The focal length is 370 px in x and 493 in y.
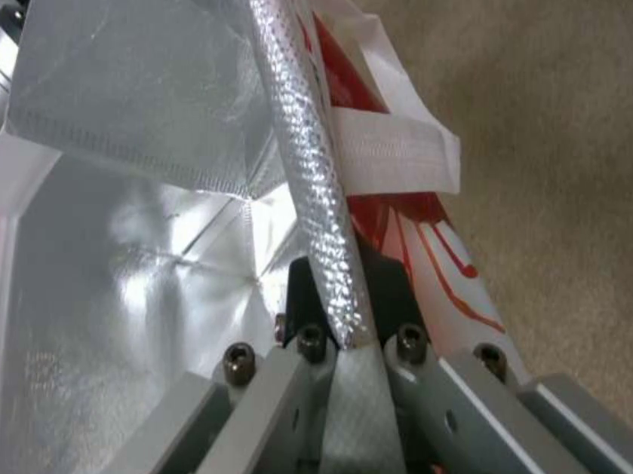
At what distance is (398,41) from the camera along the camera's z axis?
876mm

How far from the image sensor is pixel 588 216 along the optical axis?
21.82 inches

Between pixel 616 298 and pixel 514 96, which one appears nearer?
pixel 616 298

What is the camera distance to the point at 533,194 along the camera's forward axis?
60.1 cm

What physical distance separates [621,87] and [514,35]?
206 mm

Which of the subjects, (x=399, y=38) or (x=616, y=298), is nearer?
(x=616, y=298)

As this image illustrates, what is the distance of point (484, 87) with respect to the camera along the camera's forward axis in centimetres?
72.2

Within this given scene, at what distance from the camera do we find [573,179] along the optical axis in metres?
0.585

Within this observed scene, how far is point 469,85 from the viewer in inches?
29.12

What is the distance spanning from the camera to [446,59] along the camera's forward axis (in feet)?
2.596

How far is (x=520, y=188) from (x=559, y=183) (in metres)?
0.056

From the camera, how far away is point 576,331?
1.635 feet

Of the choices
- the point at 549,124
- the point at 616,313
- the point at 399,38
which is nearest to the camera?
the point at 616,313

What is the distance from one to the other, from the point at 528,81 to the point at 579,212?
0.227 m

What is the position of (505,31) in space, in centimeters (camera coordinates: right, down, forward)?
(38.8, -31.8, 75.2)

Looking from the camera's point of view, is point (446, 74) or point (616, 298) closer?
point (616, 298)

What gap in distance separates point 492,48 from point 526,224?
12.73 inches

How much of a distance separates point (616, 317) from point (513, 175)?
221mm

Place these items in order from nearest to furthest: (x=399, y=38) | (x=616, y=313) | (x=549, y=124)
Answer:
(x=616, y=313), (x=549, y=124), (x=399, y=38)

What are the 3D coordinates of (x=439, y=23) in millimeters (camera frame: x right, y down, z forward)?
(283, -369, 840)

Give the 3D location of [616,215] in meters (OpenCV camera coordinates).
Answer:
(0.441, -0.023, 0.540)

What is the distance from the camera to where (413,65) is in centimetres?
82.4
